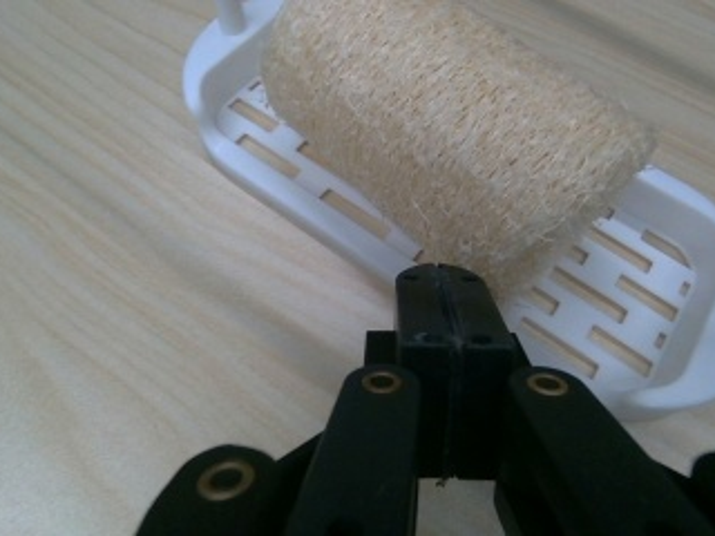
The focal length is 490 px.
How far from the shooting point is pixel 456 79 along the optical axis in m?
0.10

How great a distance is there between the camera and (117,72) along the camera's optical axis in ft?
0.52

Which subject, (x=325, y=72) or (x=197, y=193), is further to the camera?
(x=197, y=193)

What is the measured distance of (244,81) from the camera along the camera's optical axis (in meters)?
0.15

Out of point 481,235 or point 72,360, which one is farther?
point 72,360

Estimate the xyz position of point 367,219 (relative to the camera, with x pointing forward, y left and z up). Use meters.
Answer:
(0.133, -0.003, 0.013)

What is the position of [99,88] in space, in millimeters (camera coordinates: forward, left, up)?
(155, 80, 56)

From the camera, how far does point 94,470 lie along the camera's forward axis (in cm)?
11.0

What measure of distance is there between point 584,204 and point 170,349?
10.0 cm

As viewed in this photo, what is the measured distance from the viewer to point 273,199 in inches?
5.31

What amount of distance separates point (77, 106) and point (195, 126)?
0.04 m

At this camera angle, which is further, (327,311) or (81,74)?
(81,74)

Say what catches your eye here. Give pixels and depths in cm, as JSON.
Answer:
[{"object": "loofah sponge", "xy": [456, 132], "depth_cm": 9.9}, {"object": "white slotted rack", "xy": [684, 378], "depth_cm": 10.2}]

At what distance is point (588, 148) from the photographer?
0.301 feet

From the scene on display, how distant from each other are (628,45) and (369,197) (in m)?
0.12

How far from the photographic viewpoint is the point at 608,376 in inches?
4.53

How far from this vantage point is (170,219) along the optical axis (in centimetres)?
13.6

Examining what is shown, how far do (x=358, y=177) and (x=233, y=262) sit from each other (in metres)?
0.04
